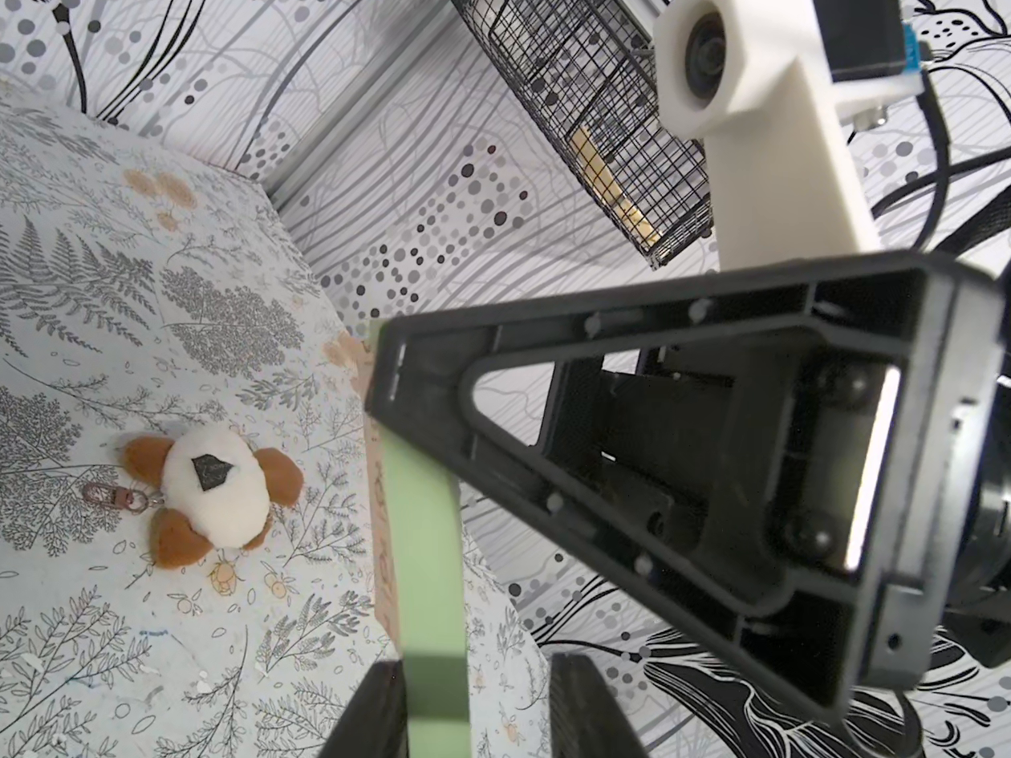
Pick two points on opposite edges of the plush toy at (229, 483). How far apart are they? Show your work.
Physical size ≈ 8.4 cm
Opposite edges: (165, 500), (297, 467)
Size in pixels = sqrt((297 - 165)^2 + (500 - 467)^2) = 136 px
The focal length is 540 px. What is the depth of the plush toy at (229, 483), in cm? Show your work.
Distance = focal length * physical size / size in pixels = 540 * 8.4 / 136 = 33.4 cm
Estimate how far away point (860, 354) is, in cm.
8.0
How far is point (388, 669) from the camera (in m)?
0.089
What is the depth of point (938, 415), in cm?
7.7
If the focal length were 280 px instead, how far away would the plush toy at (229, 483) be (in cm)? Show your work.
Distance = focal length * physical size / size in pixels = 280 * 8.4 / 136 = 17.3 cm
